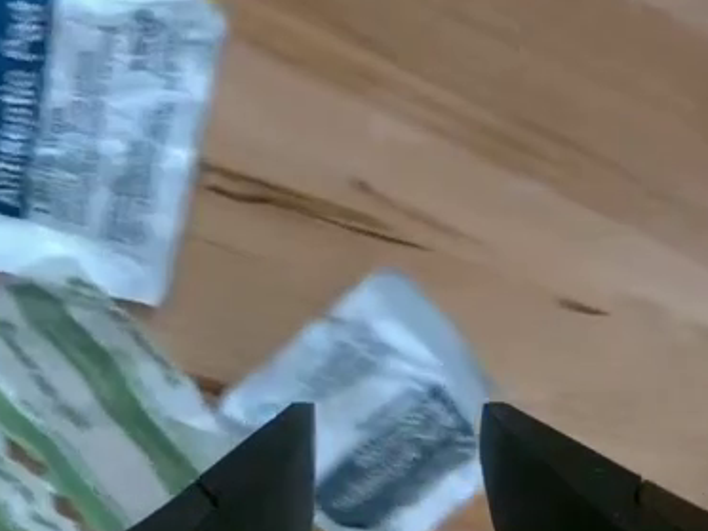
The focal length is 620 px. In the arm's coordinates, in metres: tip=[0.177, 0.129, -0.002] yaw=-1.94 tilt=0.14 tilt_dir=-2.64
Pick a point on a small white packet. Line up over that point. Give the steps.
Small white packet: at (381, 364)
Spot straight below the gripper: (400, 401)
Error right in the image ≈ -0.004 m
Error up in the image ≈ 0.008 m
Image right, in the arm's axes = (cos(yaw), sin(yaw)) = (cos(-1.94), sin(-1.94)) = (-0.361, -0.933)
Image up, in the arm's axes = (-sin(yaw), cos(yaw)) = (0.933, -0.361)
Move = error right * image right + error up * image up = -0.004 * (-0.361, -0.933) + 0.008 * (0.933, -0.361) = (0.009, 0.001) m
Target = tip + move = (0.177, 0.129) + (0.009, 0.001) = (0.186, 0.130) m
Length of the move = sqrt(0.009^2 + 0.001^2) = 0.009 m
Already lined up (within 0.02 m)? 0.009 < 0.02, so yes
